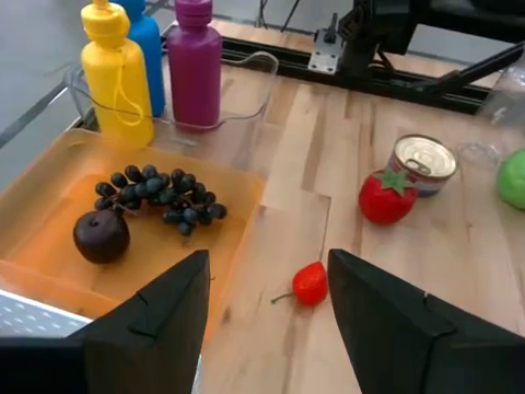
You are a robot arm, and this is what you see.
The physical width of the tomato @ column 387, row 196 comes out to 0.065 m.
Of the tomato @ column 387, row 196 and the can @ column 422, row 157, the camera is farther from the can.
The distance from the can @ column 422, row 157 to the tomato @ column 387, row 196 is 0.118 m.
